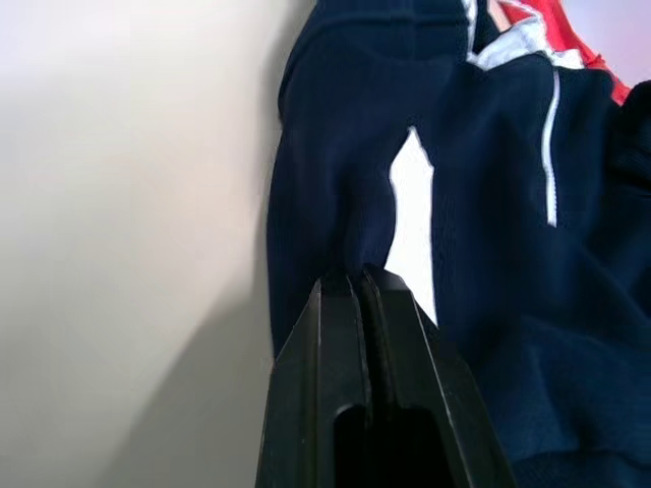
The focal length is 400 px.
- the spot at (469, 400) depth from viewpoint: 6 centimeters
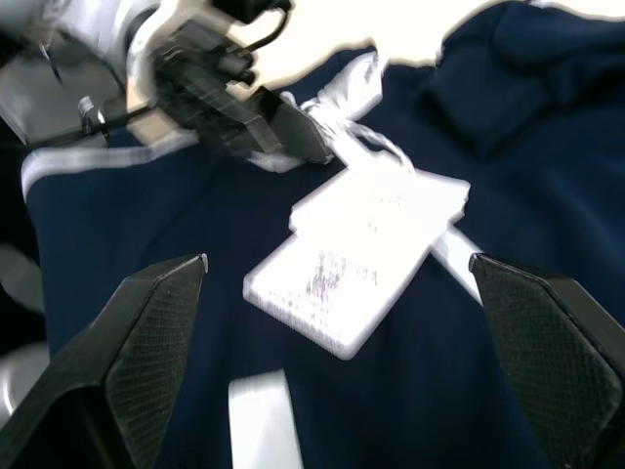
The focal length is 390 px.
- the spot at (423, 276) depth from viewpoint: 18 centimeters
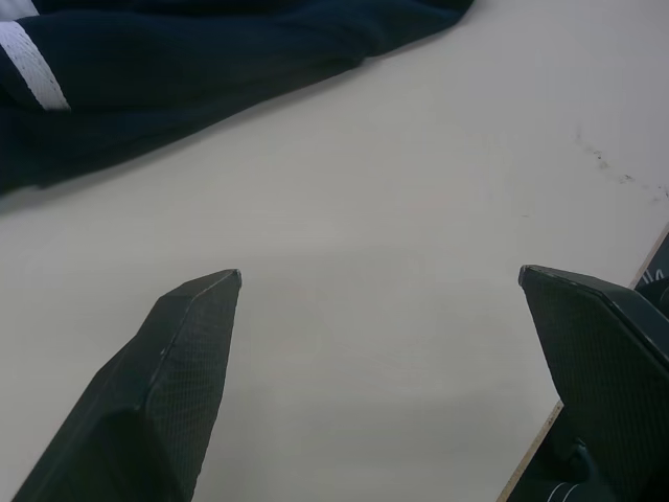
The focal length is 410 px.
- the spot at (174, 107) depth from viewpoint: 18 centimeters
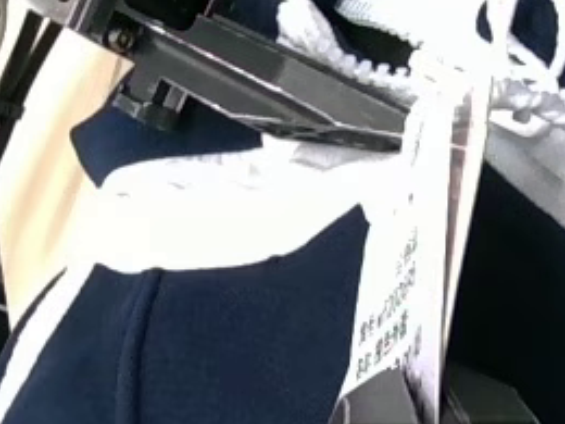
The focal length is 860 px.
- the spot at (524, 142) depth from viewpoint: 13 centimeters
